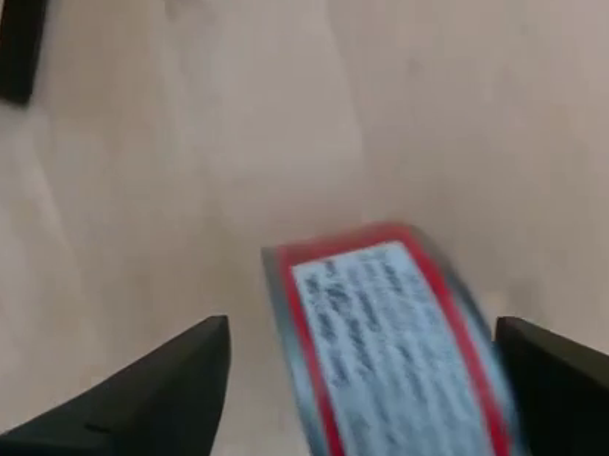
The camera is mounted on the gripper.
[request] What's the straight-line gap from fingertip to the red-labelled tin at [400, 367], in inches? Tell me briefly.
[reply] Straight-line range from the fingertips to the red-labelled tin at [400, 367]: 1.3 inches.
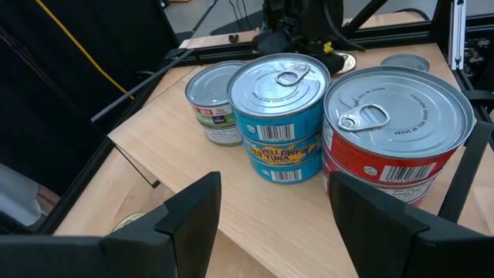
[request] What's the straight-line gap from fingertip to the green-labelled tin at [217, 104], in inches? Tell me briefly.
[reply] Straight-line range from the fingertips to the green-labelled tin at [217, 104]: 6.4 inches.
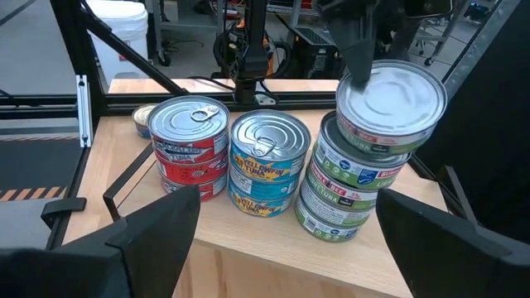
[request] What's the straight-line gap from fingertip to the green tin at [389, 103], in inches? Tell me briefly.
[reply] Straight-line range from the fingertips to the green tin at [389, 103]: 5.9 inches.
